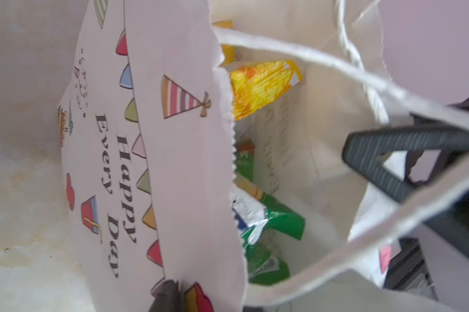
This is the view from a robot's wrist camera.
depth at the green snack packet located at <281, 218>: 162 mm
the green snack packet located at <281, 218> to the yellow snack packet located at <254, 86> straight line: 77 mm
